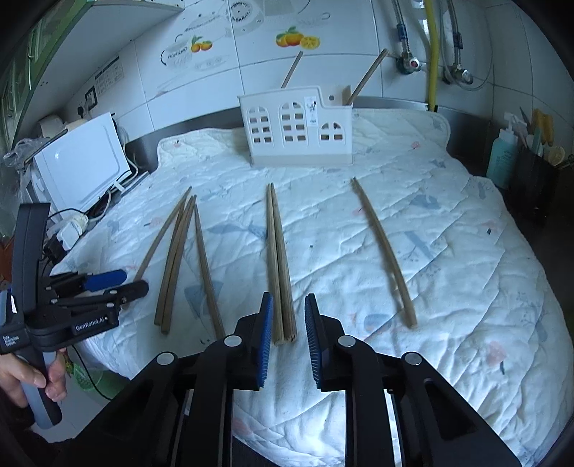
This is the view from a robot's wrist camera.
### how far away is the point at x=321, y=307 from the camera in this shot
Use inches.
6.3 inches

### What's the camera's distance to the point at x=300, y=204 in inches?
10.8 inches

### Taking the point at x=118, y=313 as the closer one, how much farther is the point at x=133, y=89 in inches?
11.8 inches

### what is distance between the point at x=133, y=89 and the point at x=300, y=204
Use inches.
27.0 inches

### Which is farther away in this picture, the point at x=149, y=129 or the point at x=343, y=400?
The point at x=149, y=129

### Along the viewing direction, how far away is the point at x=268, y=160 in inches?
15.1 inches

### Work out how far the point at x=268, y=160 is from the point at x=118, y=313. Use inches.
13.4 inches

